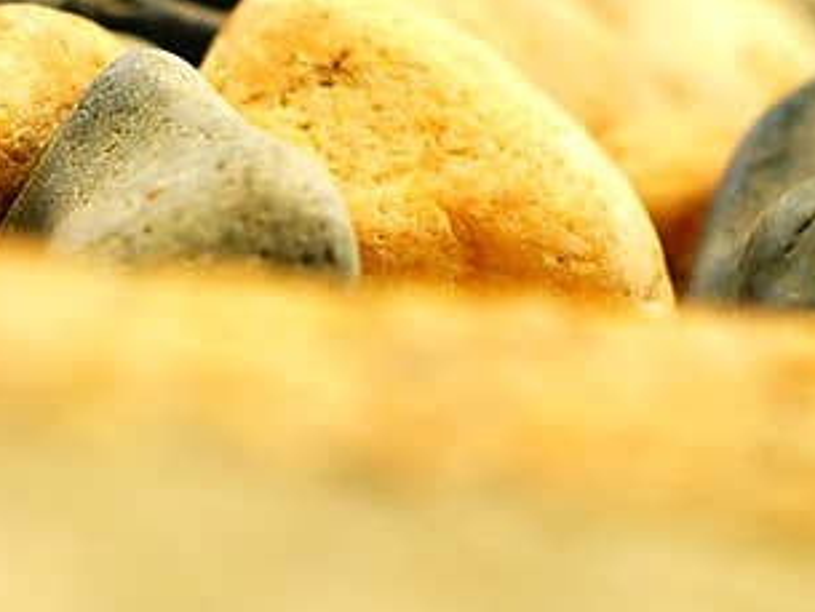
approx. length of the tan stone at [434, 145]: 65 mm
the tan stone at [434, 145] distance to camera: 443 mm
